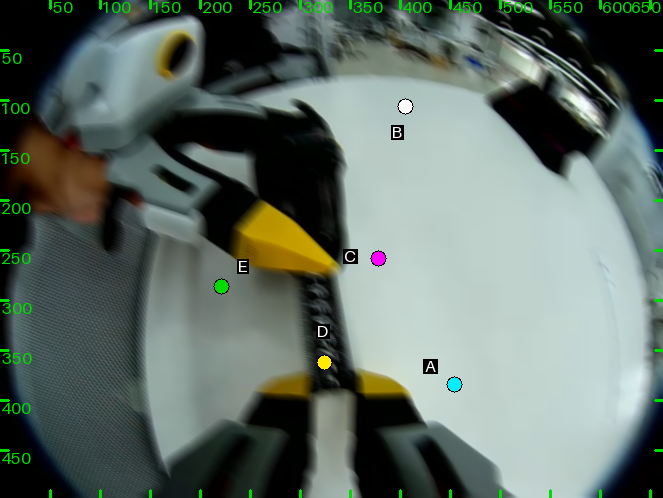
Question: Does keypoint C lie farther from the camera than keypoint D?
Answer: Yes

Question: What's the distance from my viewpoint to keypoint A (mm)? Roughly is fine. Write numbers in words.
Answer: One hundred fifteen millimetres

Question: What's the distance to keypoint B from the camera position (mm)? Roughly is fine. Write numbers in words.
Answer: Two hundred forty-nine millimetres

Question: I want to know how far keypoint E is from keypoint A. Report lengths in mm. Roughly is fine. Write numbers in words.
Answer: One hundred eighty-one millimetres

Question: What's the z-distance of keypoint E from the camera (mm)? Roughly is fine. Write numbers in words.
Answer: One hundred fifty-one millimetres

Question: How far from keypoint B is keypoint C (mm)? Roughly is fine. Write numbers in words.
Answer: Two hundred sixty millimetres

